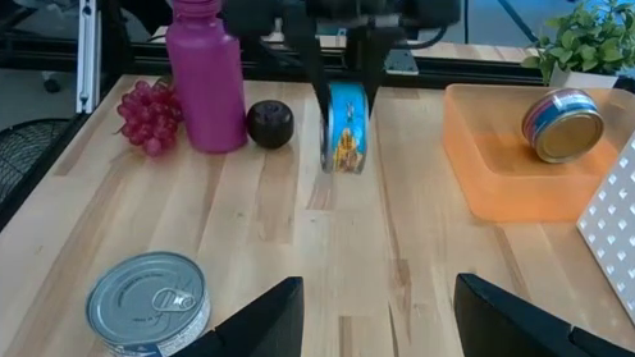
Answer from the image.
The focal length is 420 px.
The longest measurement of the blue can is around 0.077 m.
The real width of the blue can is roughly 0.034 m.
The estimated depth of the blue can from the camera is 0.351 m.
